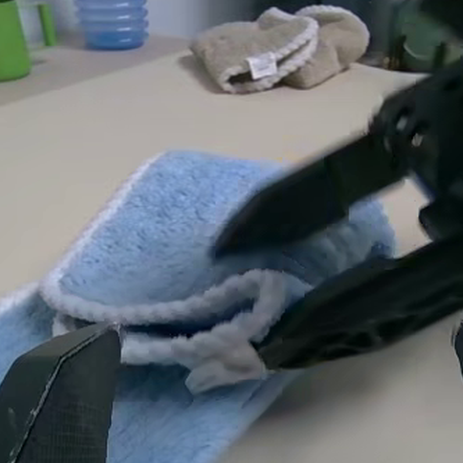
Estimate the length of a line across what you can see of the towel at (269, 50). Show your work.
Actual size ≈ 18.5 cm
Endpoints: (197, 56), (367, 42)
Size in the image = √((367 - 197)² + (56 - 42)²) = 171 px
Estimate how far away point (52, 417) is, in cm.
7.0
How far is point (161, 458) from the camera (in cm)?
16.1
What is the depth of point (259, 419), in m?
0.180
